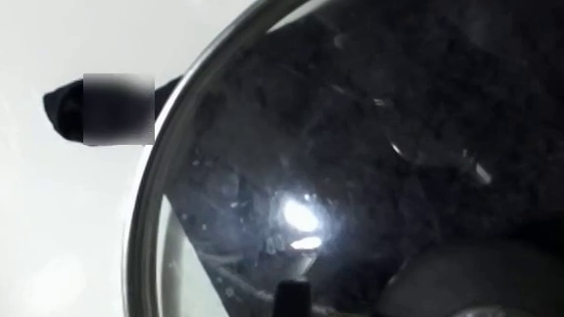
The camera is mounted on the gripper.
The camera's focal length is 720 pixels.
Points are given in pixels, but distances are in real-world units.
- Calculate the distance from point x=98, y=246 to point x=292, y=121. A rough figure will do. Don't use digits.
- seven centimetres
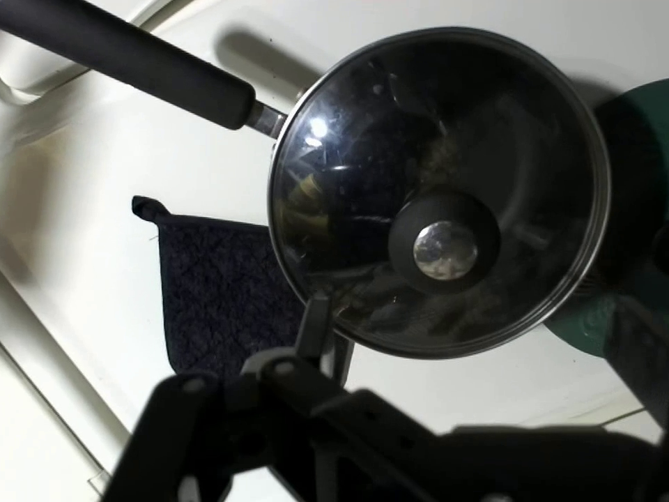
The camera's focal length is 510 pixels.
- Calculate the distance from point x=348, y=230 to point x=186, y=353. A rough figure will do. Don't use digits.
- twenty-four centimetres
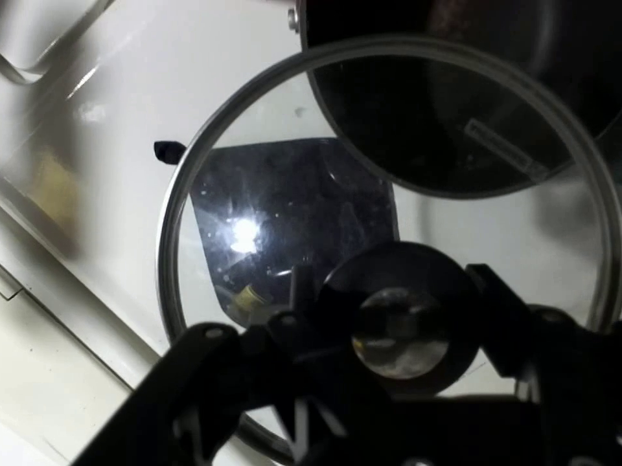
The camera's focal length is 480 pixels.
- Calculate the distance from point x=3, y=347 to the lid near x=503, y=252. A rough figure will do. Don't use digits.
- forty-five centimetres
